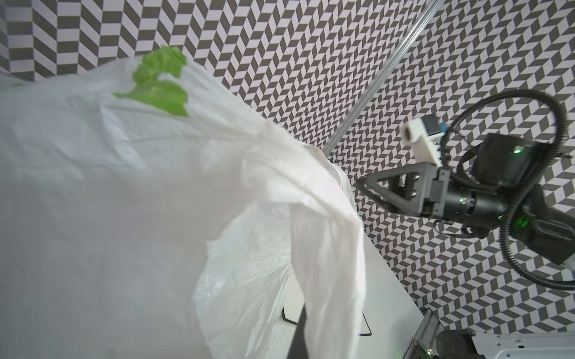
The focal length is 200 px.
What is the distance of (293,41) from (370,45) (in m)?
0.321

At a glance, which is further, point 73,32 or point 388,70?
point 388,70

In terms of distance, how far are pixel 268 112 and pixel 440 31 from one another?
614 mm

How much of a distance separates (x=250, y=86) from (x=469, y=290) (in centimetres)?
85.2

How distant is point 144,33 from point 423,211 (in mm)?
533

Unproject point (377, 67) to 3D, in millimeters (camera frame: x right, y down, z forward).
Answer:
(328, -394, 776)

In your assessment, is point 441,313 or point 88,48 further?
point 441,313

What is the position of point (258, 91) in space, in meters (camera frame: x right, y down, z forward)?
(-0.096, -0.227, 0.570)

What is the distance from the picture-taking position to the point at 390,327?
20.02 inches

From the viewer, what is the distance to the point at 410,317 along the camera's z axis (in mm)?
583

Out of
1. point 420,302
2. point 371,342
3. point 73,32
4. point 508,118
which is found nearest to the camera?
point 73,32

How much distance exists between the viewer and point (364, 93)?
814 millimetres

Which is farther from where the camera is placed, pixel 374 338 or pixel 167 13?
pixel 374 338

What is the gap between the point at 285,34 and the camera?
0.496 meters

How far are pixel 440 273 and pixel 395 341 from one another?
301mm

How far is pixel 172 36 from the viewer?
0.389 metres

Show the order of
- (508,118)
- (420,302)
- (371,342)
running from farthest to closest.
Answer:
(420,302), (508,118), (371,342)

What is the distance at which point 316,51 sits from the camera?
57.5 centimetres

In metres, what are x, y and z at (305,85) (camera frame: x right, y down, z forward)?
(0.040, -0.272, 0.643)

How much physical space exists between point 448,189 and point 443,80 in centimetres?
58.7

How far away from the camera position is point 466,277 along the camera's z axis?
0.611 m

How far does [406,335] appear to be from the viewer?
521 mm

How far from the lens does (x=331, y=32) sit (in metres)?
0.553
